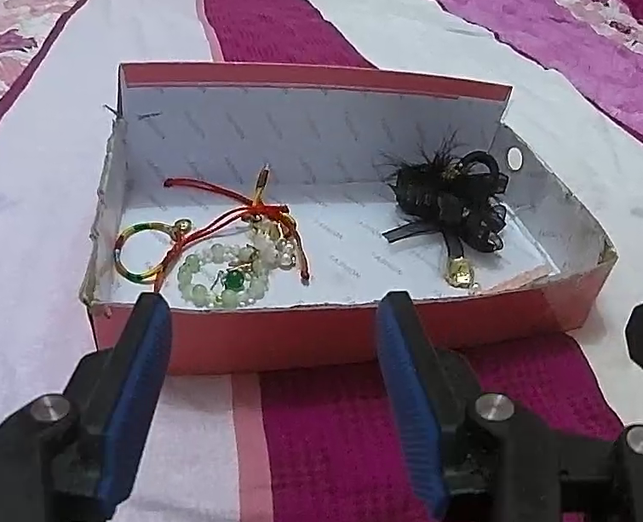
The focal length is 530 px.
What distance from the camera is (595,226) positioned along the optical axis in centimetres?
28.2

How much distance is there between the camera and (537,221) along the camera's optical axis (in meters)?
0.339

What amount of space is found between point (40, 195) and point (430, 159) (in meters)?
0.272

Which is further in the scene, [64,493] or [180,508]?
[180,508]

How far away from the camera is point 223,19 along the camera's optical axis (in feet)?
2.107

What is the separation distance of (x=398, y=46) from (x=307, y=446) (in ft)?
1.836

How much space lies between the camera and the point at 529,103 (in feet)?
1.723

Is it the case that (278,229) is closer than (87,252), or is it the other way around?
(87,252)

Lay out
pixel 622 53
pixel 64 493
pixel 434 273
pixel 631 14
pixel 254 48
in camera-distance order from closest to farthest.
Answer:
pixel 64 493 < pixel 434 273 < pixel 254 48 < pixel 622 53 < pixel 631 14

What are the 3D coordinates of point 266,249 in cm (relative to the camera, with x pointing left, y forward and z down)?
(3.1, 28.9, -0.6)

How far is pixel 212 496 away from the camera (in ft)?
0.603

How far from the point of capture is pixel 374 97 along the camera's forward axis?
0.327m

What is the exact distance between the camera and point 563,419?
0.231m

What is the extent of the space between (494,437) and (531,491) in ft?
0.041

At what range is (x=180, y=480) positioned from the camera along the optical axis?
0.186 m

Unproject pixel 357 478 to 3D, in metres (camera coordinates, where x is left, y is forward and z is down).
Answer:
(-0.016, 0.198, 0.088)

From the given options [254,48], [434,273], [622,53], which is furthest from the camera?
[622,53]

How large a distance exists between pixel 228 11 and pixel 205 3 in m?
0.058

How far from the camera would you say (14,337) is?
0.218 metres

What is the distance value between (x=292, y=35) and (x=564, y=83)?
0.359 metres

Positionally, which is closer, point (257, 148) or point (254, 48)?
point (257, 148)

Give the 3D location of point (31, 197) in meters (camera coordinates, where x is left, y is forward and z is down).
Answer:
(0.186, 0.299, -0.037)

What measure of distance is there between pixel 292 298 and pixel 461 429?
0.644ft
